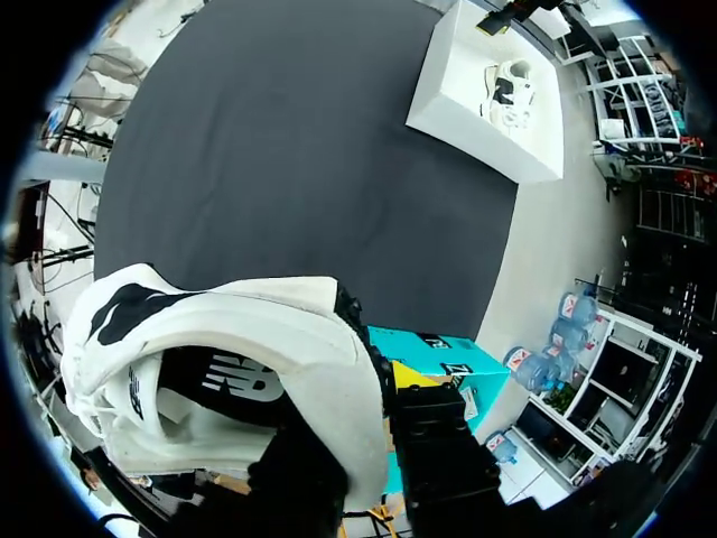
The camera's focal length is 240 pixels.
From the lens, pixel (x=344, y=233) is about 39.5 centimetres away.
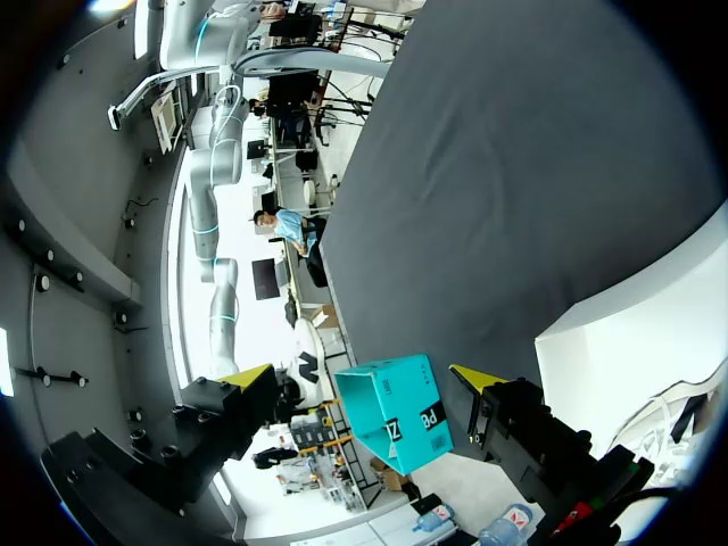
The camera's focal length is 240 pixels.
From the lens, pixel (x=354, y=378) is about 86.9 centimetres away.
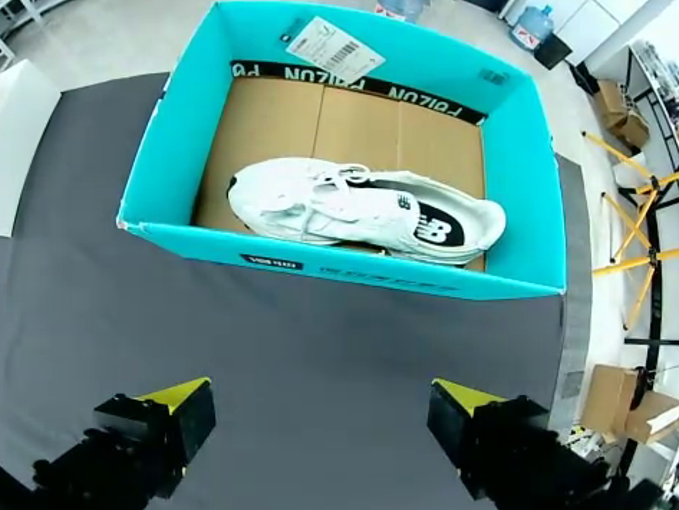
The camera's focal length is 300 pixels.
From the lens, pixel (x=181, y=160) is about 27.8 centimetres away.
